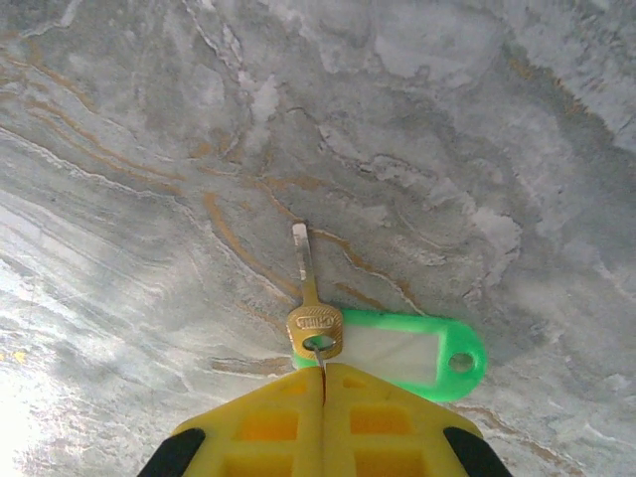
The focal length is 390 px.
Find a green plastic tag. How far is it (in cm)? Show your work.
Pixel: (431, 357)
Opposite edges: (343, 338), (485, 369)
Span in pixels = √((485 - 343)² + (369 - 338)²) = 145 px
Real span ≈ 3.7 cm
Distance = focal length · real span / span in pixels = 390 · 3.7 / 145 = 10.0 cm
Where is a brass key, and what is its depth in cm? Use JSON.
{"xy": [314, 325], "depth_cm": 9.7}
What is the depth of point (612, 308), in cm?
9.0
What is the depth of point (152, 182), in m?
0.097
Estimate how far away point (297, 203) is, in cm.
9.3
